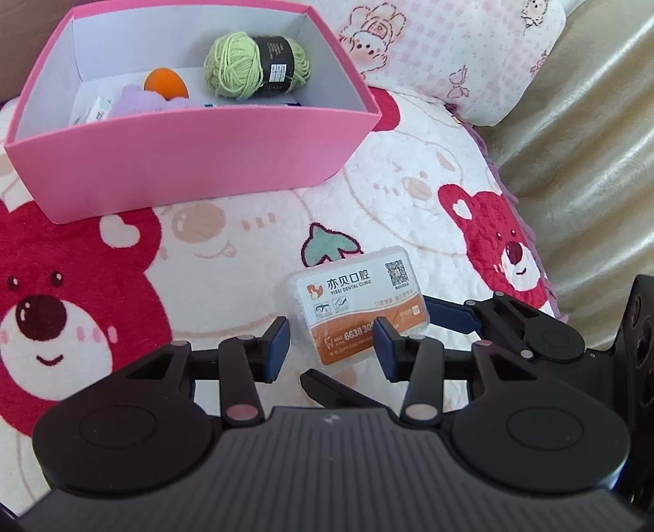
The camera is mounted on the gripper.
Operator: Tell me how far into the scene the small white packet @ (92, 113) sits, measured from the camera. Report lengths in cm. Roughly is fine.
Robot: 19
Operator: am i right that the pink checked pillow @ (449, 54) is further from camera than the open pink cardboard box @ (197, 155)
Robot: yes
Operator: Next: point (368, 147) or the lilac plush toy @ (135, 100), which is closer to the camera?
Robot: lilac plush toy @ (135, 100)
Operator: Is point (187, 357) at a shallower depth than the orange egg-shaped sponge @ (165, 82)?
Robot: yes
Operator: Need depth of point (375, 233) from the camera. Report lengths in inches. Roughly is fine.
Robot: 12
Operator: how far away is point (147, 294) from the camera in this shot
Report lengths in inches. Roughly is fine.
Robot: 8
